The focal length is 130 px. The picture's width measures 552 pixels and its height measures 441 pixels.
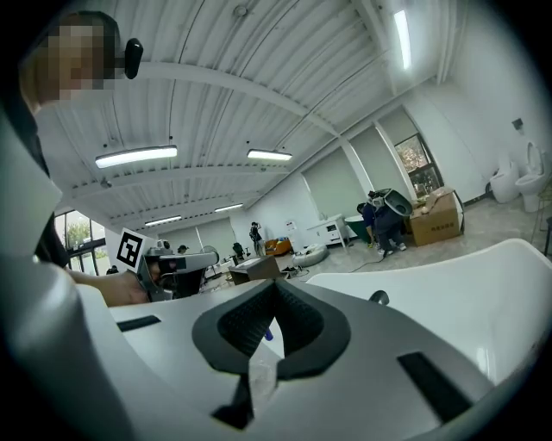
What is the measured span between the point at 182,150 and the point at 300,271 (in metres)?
3.319

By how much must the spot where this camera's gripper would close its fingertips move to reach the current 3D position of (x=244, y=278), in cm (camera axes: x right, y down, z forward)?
(-57.2, 100.6, 197.3)

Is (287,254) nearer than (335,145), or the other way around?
(335,145)

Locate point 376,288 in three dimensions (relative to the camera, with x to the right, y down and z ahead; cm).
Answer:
(66.1, 48.7, 69.4)

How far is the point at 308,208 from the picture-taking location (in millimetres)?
4255

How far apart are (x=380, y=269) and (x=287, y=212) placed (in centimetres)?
367.0

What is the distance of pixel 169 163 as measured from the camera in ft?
6.320

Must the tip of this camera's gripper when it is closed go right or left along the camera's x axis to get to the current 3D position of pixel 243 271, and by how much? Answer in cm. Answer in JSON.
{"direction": "left", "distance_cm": 45.3}

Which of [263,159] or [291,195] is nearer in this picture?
[263,159]

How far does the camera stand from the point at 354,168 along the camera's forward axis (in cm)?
303.2

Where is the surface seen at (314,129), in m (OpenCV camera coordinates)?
(0.847, -2.061, 2.694)

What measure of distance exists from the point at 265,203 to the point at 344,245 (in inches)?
141.14

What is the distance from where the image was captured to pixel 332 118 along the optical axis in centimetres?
244.3

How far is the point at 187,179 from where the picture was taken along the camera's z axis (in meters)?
2.712

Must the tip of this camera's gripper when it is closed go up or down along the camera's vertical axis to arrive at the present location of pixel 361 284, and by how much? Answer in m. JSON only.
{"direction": "down", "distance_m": 0.422}

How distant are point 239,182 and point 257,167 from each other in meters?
0.953

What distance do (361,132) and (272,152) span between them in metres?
2.415

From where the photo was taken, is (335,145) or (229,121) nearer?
(229,121)

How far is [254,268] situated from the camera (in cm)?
161.6

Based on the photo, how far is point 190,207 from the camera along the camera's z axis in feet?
12.732

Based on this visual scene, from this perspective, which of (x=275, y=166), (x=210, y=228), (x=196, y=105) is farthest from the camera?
(x=210, y=228)

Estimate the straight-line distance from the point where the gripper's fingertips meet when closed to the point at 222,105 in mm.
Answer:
2202

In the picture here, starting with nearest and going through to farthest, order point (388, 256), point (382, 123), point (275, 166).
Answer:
point (388, 256)
point (382, 123)
point (275, 166)

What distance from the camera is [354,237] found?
3.325 m

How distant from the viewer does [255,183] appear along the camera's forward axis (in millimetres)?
4659

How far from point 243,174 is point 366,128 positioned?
3346 mm

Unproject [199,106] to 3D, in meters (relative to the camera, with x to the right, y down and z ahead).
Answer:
(-1.038, -1.462, 1.259)
